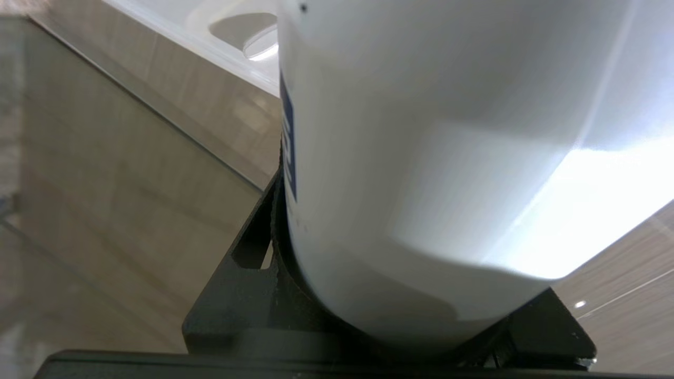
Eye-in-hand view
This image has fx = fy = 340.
- How far away does the spot at 211,126 sit from the point where this was shot? Round it.
- Approximately 57 centimetres
- Please estimate how far the spot at 211,126 lies from the spot at 197,18. Round it.
- Approximately 35 centimetres
- How far does the spot at 197,18 lie from the point of view of this shot? Round it.
- Approximately 24 centimetres
- the depth at the spot at 66,52? Round it.
- Approximately 57 centimetres
